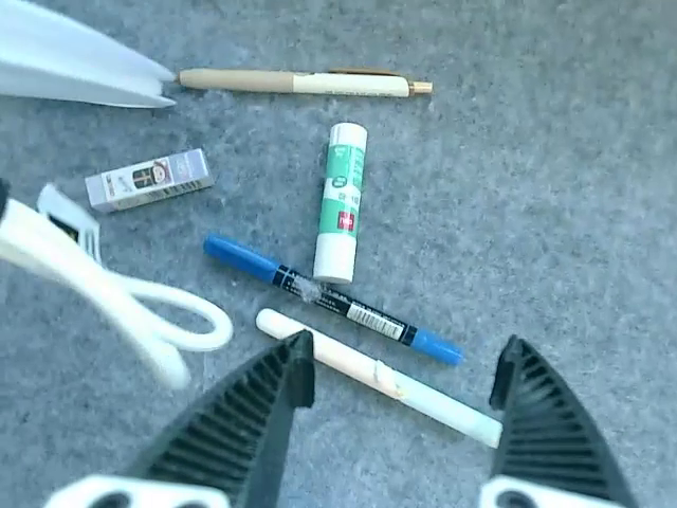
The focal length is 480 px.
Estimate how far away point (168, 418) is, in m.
0.232
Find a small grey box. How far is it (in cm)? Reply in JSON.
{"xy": [148, 179], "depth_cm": 24.2}
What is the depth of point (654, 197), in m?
0.263
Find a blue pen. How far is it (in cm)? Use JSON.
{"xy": [332, 302], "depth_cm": 23.6}
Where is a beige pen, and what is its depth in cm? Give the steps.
Position in the image: (302, 80)
Edges: (177, 79), (431, 86)
Size in pixels = sqrt((431 - 177)^2 + (86 - 79)^2) = 254 px
Real size: about 14.2 cm
Depth = focal length * real size / size in pixels = 480 * 14.2 / 254 = 26.8 cm
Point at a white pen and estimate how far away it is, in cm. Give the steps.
Position in the image: (382, 375)
Edges: (373, 388), (385, 364)
Size in pixels = sqrt((385 - 373)^2 + (388 - 364)^2) = 27 px
Real size: about 1.2 cm
Depth = focal length * real size / size in pixels = 480 * 1.2 / 27 = 21.3 cm
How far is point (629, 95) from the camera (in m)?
0.276
